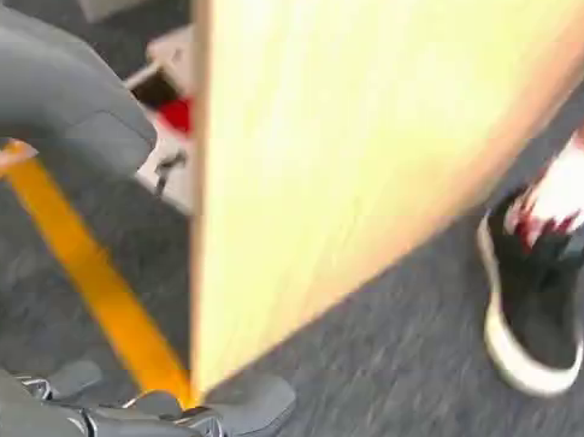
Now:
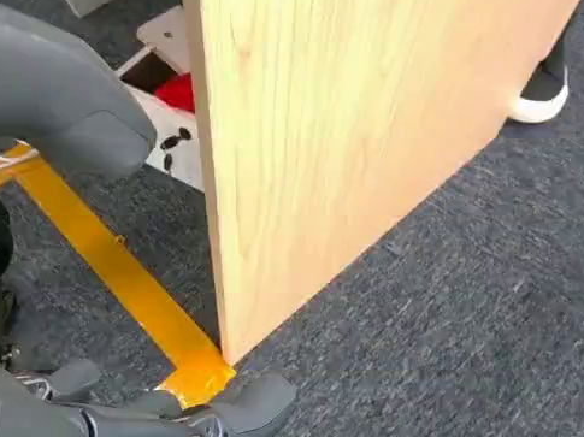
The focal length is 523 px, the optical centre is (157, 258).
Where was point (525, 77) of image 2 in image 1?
[519, 147]
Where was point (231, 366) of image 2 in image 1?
[199, 397]
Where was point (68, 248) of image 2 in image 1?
[50, 256]
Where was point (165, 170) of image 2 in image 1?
[157, 192]
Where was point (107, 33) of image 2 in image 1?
[117, 42]
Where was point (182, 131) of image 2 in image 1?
[180, 153]
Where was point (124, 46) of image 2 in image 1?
[133, 57]
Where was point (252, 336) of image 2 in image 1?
[223, 370]
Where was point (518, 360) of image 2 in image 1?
[478, 425]
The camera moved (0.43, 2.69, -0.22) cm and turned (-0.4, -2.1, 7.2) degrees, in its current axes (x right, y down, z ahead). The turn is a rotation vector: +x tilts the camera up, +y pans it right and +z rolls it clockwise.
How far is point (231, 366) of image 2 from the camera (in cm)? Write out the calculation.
Same point in image 1: (199, 397)
Lens distortion: small
With the camera's turn undone = (199, 397) rotated by (0.4, 2.1, -7.2) degrees = (235, 386)
Parallax in y = 386 - 366 = 20 px
Pixels from centre = 386 - 258 = 128 px
Depth = (focal length * move down - pixels from centre * move ahead) / parallax = (523 * 2.69 - 128 * (-0.22)) / 20 = (1406.87 - (-28.16)) / 20 = 1435.03 / 20 = 71.8 cm
